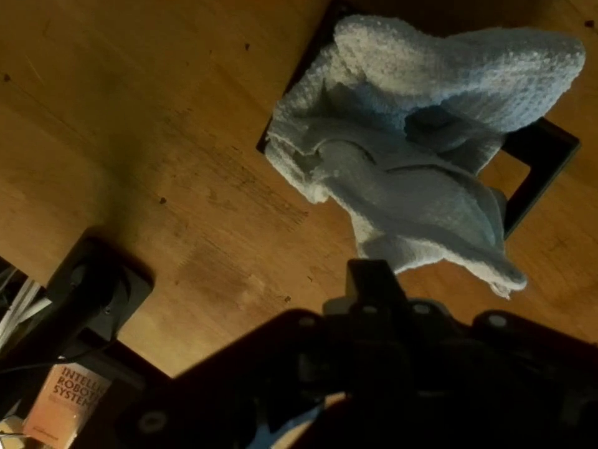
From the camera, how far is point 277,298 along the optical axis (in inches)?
16.27

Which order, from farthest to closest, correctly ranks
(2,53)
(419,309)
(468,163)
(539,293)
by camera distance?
1. (539,293)
2. (2,53)
3. (468,163)
4. (419,309)

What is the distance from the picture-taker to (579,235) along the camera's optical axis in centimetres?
37.2

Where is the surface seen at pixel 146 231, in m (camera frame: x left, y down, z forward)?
(0.134, 0.006, 0.399)

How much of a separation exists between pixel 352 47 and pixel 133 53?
0.217 metres

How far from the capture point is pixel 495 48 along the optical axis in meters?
0.174

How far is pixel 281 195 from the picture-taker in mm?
378

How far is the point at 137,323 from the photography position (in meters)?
0.435

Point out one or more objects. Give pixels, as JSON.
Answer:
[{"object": "white towel", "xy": [422, 199]}]

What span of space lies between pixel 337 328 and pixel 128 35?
1.023 feet

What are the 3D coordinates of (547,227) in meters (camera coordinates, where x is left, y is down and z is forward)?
(-0.198, 0.003, 0.372)

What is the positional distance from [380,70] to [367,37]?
1.4 centimetres

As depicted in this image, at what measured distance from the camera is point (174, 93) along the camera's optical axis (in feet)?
1.162

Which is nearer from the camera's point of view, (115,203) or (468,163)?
(468,163)

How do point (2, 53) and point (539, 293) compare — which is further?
point (539, 293)

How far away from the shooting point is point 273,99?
13.79 inches

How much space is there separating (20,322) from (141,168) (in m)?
1.261

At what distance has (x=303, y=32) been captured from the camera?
13.06 inches
